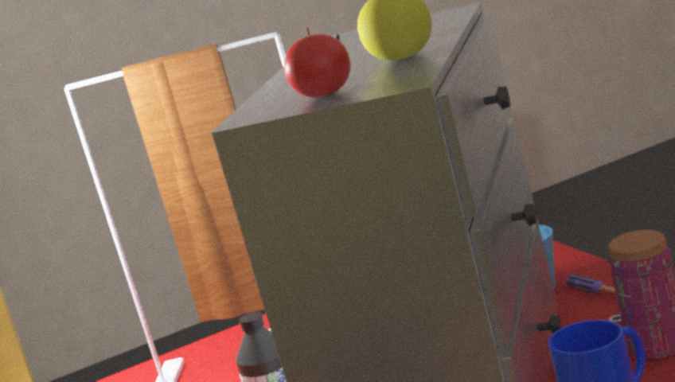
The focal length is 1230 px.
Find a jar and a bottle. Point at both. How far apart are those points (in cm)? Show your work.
Jar: at (645, 290), depth ≈ 148.8 cm
Bottle: at (258, 352), depth ≈ 153.9 cm
Offset across the image ≈ 47.8 cm
Depth offset = 153.9 - 148.8 = 5.1 cm
Total distance = √(offset across the image² + depth offset²) = √(47.8² + 5.1²) = 48.1 cm
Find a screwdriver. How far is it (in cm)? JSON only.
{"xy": [588, 285], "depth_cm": 176.1}
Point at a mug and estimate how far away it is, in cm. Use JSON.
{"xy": [597, 360], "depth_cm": 134.8}
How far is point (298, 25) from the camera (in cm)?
454.0
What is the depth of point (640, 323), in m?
1.505
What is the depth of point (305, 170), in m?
1.263
